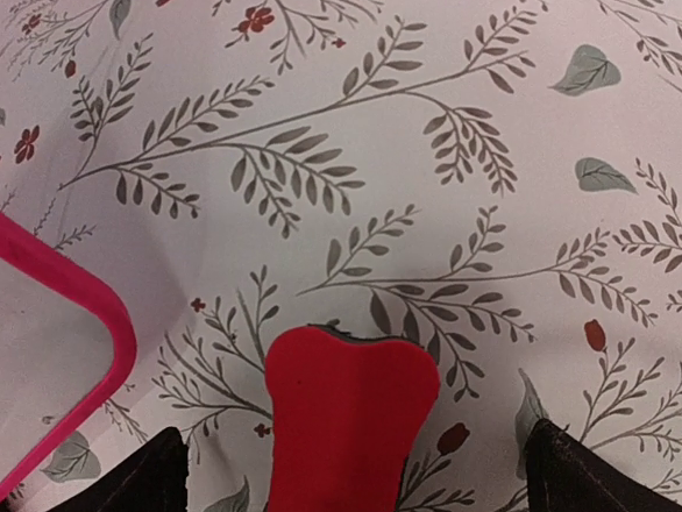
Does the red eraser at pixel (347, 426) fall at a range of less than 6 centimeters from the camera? no
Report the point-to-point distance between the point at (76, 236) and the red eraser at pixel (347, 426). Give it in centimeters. 10.9 centimeters
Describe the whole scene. A pale fabric printed with leafy branches, small red flowers and grey-green leaves fills most of the view. A red object with a dark underside lies near the bottom centre, between two dark gripper tips. At the left edge is part of something with a pinkish-red rim and a rounded corner.
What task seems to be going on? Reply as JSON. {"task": "reaching to grasp an object", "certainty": "likely"}
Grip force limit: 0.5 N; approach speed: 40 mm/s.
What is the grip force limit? 0.5 N
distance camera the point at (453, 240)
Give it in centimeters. 10.4 centimeters
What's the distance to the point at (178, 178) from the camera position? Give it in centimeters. 11.5 centimeters
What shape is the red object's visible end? Wide and rounded, narrowing below
